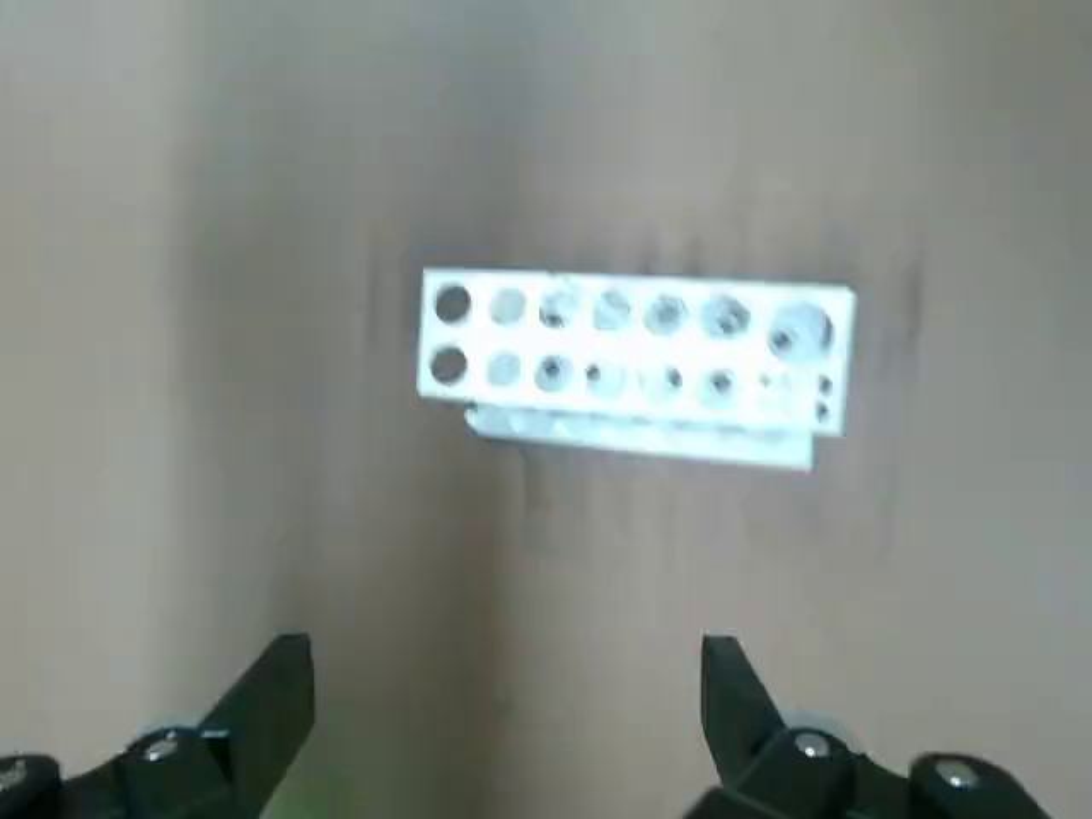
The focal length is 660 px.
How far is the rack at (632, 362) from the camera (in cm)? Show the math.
True span: about 22.2 cm
Opposite edges: (419, 356), (846, 379)
Apparent span = sqrt((846 - 419)^2 + (379 - 356)^2) = 428 px
Distance from the camera = focal length * true span / apparent span = 660 * 22.2 / 428 = 34.2 cm
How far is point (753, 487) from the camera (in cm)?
41.7
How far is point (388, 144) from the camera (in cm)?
47.0
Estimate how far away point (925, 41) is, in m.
0.374
